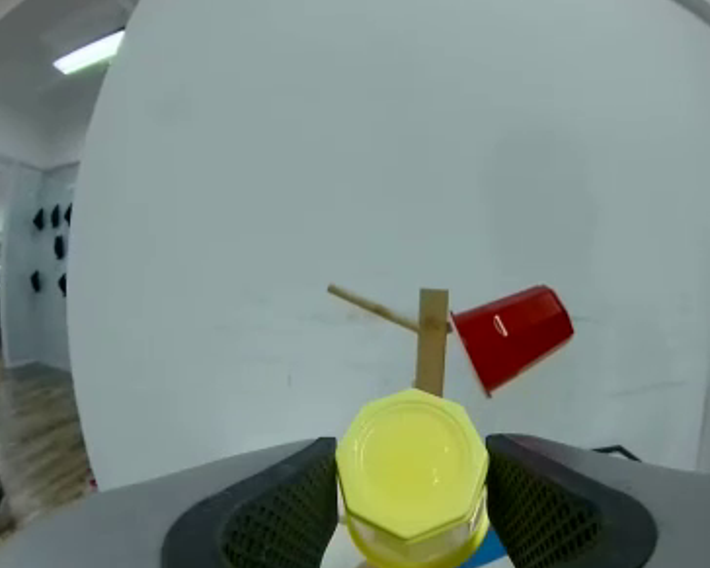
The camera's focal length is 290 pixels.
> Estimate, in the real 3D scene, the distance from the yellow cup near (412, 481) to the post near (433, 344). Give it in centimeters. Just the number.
12.8
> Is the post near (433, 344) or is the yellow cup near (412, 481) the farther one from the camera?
post
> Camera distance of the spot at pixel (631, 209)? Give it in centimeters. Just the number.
42.9
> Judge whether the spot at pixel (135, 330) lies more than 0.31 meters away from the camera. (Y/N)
Y
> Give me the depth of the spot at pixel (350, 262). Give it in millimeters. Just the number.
481
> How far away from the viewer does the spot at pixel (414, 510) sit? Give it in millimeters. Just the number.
69
